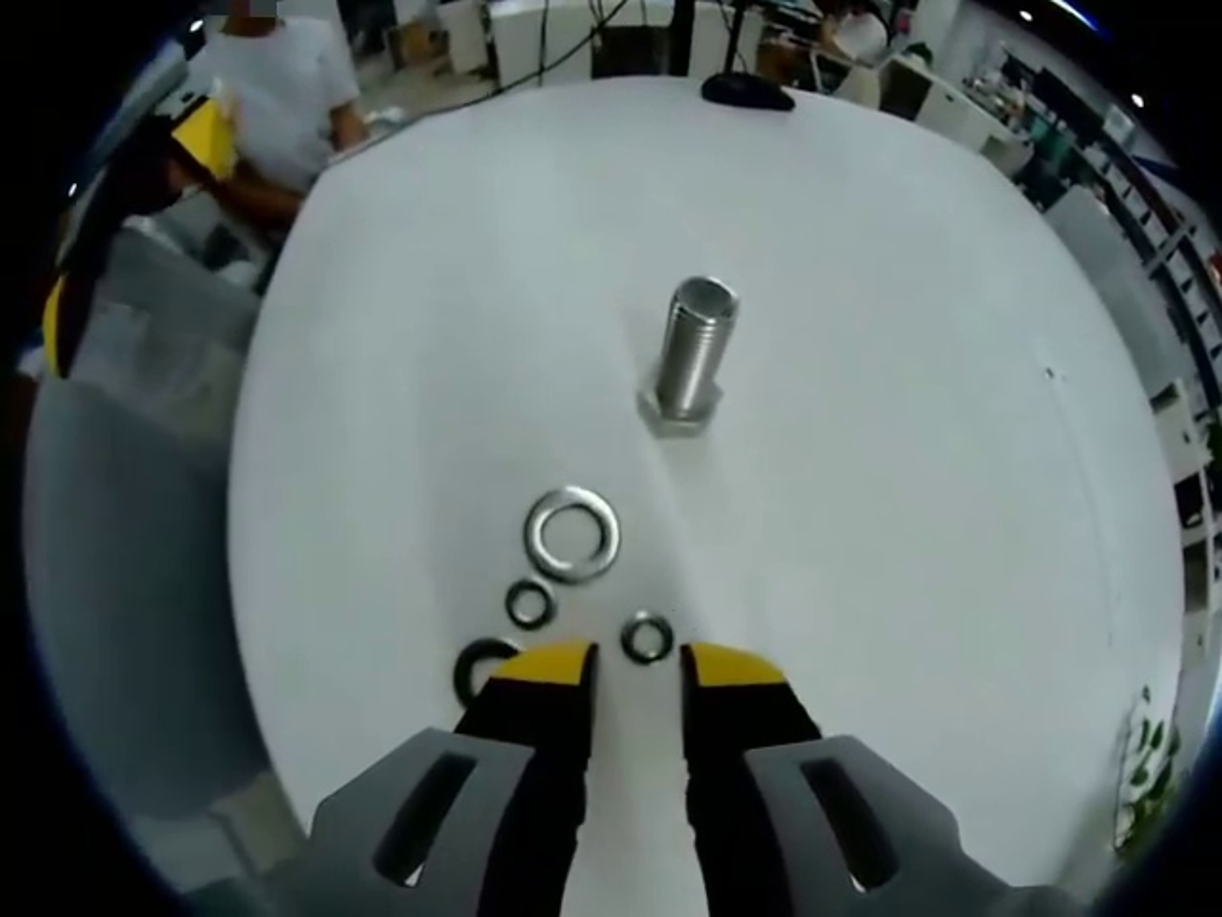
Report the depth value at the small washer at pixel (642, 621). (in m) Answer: 0.136
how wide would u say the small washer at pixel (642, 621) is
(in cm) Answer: 1.8
